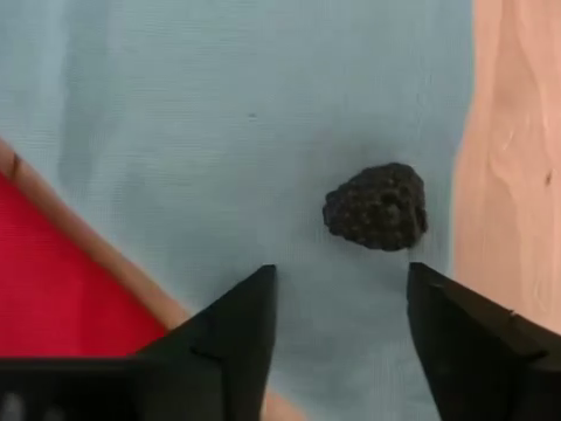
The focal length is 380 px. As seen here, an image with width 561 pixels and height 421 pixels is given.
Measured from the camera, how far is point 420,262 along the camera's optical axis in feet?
0.34

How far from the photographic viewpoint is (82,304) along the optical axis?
10.2 cm

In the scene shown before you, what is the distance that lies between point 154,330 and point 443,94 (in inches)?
4.09

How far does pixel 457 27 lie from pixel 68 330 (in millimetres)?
136

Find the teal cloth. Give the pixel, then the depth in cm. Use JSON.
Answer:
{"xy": [213, 139], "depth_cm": 10.4}

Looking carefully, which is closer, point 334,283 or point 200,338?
point 200,338

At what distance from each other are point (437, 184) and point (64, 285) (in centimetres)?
10.5

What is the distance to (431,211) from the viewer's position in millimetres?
105

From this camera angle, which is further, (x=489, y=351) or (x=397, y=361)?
(x=397, y=361)

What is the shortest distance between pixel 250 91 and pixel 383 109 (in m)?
0.04

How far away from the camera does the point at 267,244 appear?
103 millimetres

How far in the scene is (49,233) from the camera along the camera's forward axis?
10.1 cm

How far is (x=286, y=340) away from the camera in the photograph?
0.10 m

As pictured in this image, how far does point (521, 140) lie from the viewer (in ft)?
0.36

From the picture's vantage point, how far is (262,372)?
3.27 inches

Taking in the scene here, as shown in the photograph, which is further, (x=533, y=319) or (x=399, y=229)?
(x=533, y=319)

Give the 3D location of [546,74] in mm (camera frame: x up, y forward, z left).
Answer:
(41, 111, -81)

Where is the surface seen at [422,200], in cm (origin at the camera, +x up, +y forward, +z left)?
(0.3, 9.6, -3.7)

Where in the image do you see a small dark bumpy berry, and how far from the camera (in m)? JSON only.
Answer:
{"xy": [380, 207], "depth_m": 0.091}
